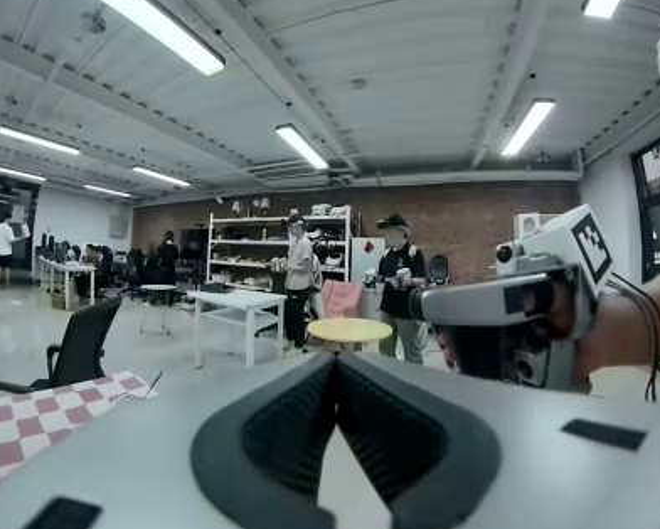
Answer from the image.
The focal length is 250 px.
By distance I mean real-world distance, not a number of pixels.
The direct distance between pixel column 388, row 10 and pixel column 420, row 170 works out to 10.1ft.
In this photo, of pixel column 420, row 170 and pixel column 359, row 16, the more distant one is pixel column 420, row 170.
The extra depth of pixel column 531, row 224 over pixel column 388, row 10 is 6.8ft.
